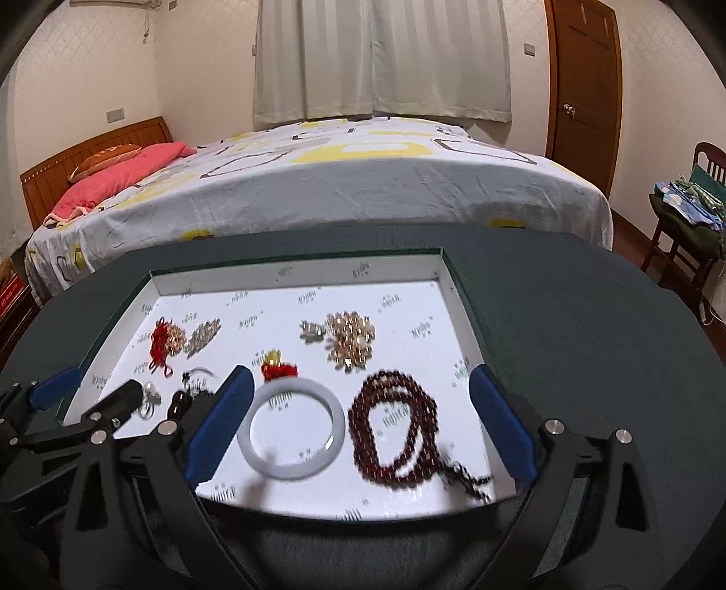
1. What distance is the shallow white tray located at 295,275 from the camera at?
0.260m.
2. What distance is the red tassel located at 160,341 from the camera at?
0.198m.
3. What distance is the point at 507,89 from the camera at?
1.242m.
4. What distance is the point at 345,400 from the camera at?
0.169m.
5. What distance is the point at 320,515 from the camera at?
0.111m.
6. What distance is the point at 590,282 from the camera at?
0.260m.
